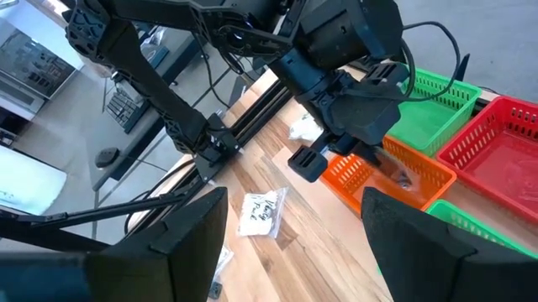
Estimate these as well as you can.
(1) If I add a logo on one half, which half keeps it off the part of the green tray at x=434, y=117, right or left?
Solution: left
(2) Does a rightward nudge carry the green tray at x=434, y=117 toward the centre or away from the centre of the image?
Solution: away from the centre
